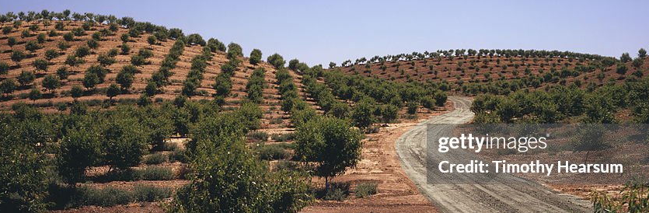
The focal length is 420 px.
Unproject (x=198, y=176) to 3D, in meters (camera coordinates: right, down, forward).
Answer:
(-3.44, 1.92, 11.68)

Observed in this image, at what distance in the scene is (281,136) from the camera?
5149 cm

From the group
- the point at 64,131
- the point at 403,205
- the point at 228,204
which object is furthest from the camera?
the point at 64,131

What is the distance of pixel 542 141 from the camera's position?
142 feet

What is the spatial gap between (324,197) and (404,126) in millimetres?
40754

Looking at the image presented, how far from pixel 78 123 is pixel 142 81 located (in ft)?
159

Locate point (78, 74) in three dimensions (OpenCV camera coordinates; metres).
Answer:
(-46.82, -6.15, 82.82)

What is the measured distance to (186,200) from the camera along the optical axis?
1166 centimetres

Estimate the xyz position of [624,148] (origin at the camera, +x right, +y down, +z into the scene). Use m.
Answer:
(25.58, 3.61, 34.06)

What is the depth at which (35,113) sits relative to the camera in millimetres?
54043

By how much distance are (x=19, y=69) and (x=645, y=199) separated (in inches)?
3912

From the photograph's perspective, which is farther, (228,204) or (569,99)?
(569,99)

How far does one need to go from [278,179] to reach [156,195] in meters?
15.7

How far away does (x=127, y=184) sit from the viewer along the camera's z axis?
93.2 feet

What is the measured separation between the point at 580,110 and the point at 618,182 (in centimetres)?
3271

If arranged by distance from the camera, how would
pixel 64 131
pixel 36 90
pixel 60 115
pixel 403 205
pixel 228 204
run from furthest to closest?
pixel 36 90, pixel 60 115, pixel 64 131, pixel 403 205, pixel 228 204

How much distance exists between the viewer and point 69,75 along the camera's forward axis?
81886mm

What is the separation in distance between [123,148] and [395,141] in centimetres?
3062

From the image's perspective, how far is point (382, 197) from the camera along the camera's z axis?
25.6 m

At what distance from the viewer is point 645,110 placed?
31.3 m

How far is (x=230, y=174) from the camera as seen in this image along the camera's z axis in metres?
11.0

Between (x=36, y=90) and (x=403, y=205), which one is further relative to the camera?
(x=36, y=90)

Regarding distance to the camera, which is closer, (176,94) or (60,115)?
(60,115)
